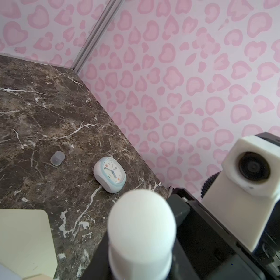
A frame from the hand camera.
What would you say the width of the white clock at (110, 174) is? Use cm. 10.4
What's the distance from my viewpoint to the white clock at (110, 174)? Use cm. 45.1
